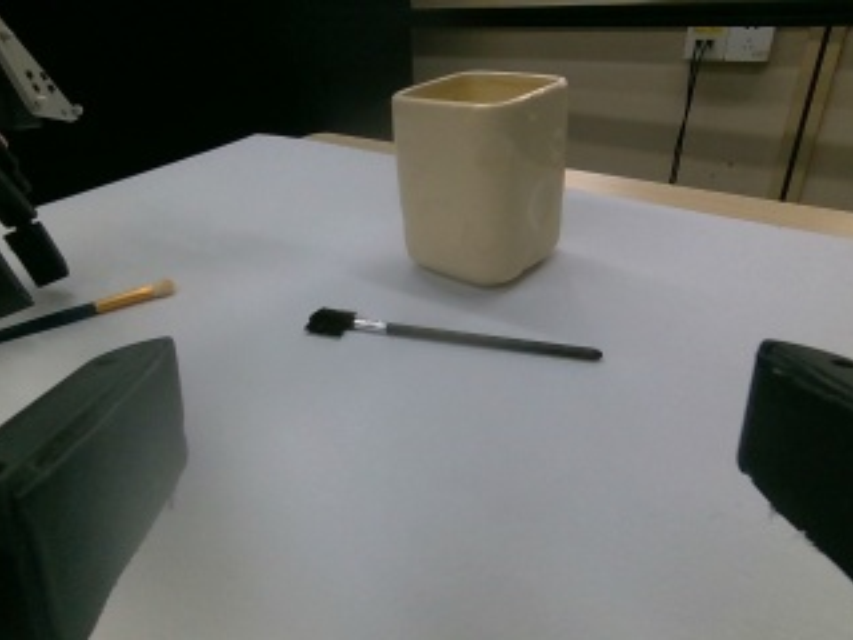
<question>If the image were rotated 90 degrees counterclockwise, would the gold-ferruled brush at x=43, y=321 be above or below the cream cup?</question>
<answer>Below</answer>
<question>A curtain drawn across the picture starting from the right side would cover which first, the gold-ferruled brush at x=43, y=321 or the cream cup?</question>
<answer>The cream cup</answer>
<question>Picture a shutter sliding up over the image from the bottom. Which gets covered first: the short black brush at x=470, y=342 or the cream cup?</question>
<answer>The short black brush</answer>
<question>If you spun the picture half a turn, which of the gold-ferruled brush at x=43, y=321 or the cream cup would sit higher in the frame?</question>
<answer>The gold-ferruled brush</answer>
